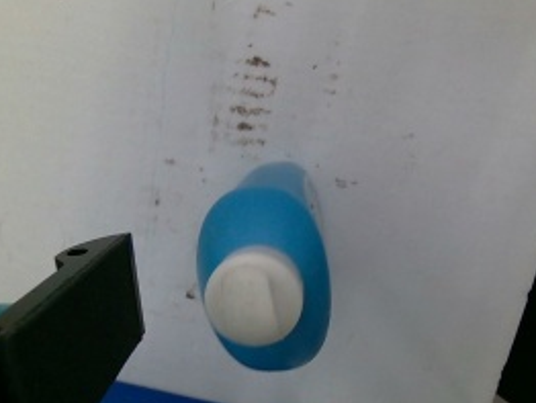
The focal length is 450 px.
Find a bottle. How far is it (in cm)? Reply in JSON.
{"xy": [260, 250], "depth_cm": 15.2}
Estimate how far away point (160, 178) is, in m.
0.33
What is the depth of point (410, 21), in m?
0.31
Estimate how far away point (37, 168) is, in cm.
32.8
